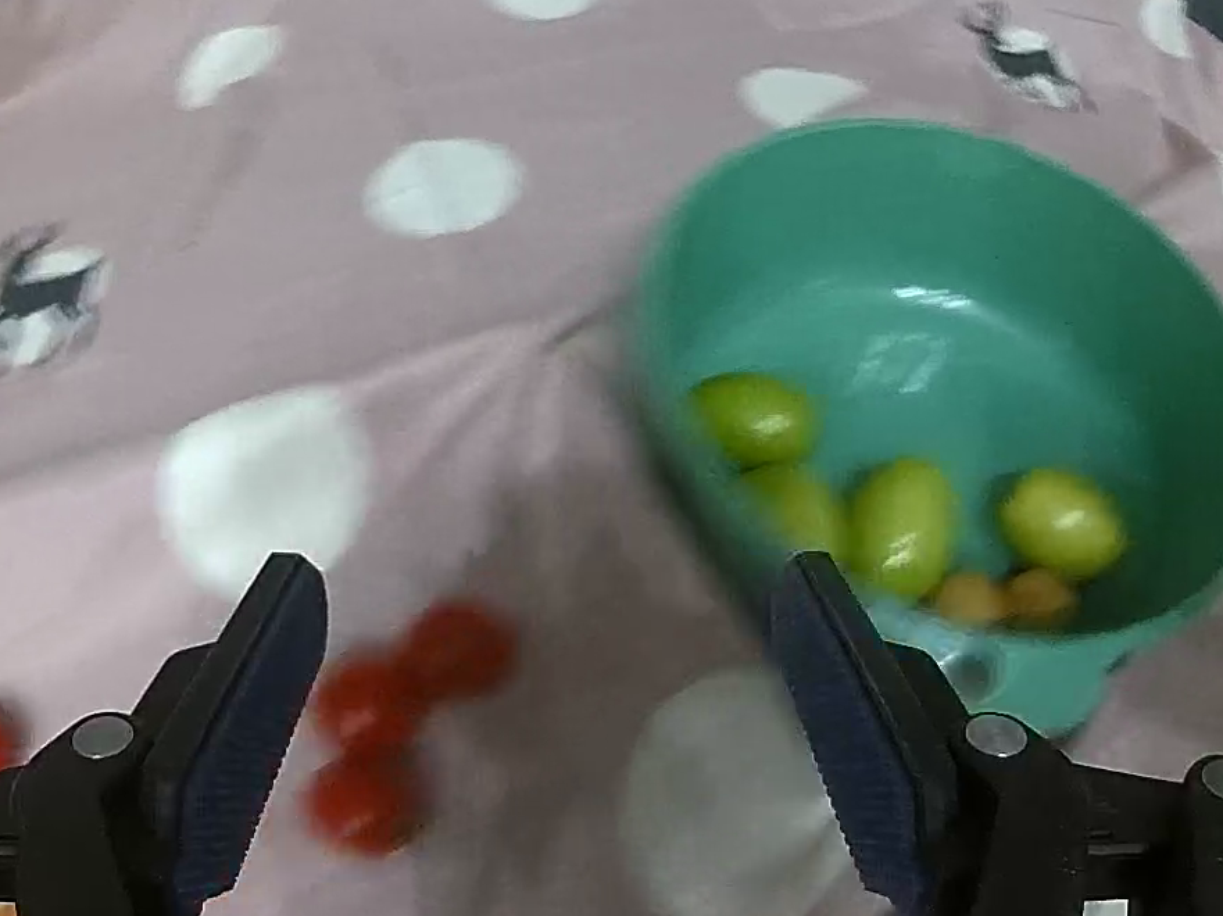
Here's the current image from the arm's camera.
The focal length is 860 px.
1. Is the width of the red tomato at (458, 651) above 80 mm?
no
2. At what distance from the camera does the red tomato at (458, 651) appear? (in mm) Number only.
221
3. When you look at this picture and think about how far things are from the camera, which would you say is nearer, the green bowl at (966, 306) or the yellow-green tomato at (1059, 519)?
yellow-green tomato
